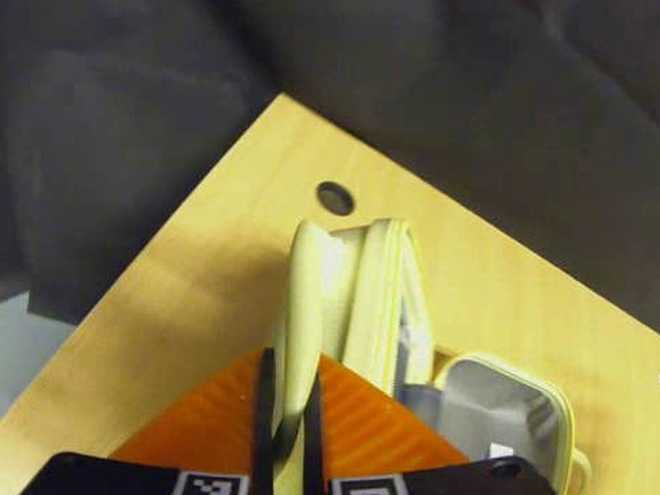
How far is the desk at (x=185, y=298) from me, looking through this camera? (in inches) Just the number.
16.2
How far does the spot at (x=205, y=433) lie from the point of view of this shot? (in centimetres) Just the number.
9.3
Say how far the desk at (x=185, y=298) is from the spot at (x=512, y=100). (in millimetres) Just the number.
472
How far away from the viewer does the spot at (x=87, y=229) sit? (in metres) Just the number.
0.858
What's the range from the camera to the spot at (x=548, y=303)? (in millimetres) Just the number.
706
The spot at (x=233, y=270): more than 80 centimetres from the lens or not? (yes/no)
no
